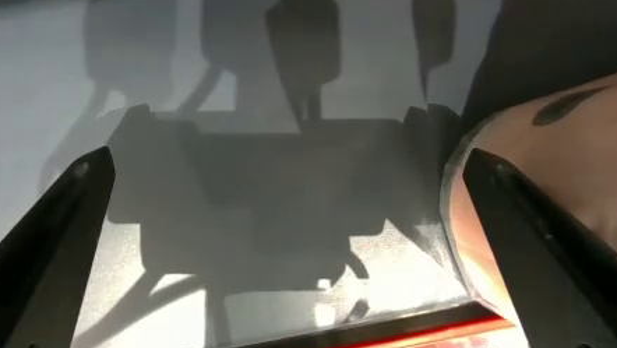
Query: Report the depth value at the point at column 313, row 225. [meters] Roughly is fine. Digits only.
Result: 0.17
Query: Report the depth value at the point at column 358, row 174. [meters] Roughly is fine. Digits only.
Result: 0.17
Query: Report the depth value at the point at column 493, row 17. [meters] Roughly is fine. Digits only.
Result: 0.17
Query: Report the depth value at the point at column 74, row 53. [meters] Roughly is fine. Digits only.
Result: 0.15
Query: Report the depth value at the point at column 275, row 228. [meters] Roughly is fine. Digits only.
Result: 0.16
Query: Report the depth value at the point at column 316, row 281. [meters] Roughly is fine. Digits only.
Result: 0.17
